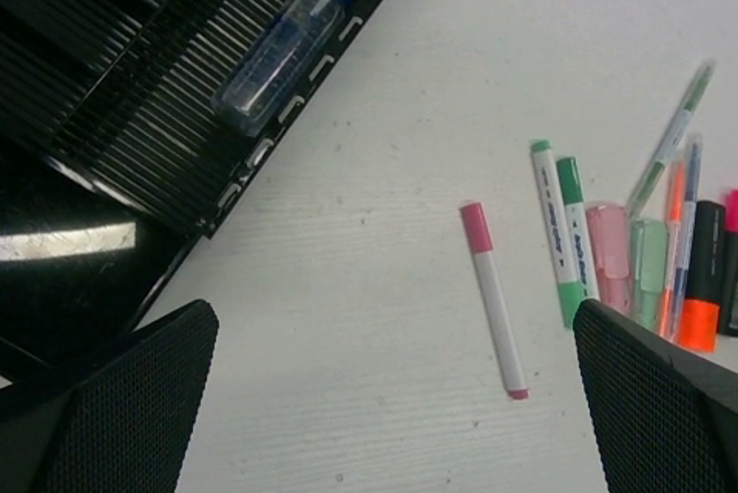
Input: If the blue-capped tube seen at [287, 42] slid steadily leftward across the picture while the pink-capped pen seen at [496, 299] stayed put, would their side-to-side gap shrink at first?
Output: no
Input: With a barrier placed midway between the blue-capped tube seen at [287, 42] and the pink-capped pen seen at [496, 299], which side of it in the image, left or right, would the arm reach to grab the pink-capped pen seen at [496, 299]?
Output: right
